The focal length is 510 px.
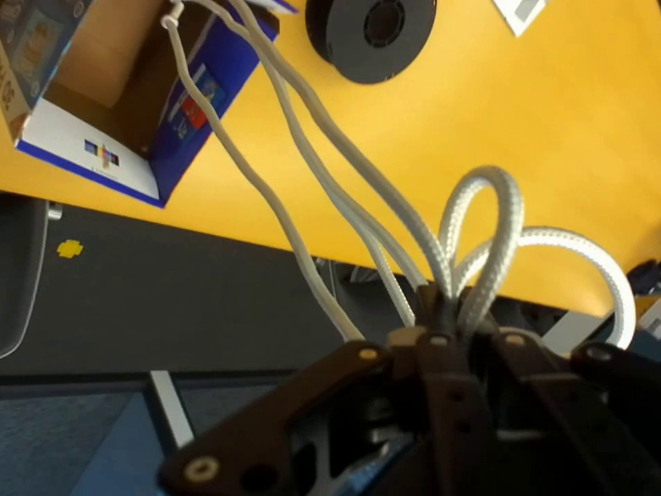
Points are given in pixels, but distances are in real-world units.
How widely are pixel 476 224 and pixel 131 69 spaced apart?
100.8 cm

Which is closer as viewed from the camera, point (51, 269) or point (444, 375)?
point (444, 375)

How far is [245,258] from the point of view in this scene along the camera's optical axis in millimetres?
2330

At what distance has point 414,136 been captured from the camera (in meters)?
1.05

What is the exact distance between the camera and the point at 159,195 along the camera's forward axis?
596 mm

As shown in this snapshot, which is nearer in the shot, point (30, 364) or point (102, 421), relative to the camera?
point (30, 364)

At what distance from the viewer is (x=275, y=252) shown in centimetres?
239.9

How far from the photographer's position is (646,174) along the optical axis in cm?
183.1

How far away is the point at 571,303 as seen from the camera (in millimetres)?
2524

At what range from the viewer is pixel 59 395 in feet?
7.63

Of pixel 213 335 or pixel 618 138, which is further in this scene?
pixel 213 335

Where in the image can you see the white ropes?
(359,162)

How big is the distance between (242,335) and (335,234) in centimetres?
173.1

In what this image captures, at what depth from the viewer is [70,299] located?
2032 mm

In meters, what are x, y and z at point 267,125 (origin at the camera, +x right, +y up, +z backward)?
(-0.104, 0.203, -0.846)

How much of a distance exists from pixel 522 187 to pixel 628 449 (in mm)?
1457

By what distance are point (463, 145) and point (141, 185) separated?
0.79 m

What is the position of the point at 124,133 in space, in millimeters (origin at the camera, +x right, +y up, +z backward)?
(-268, 149, -678)
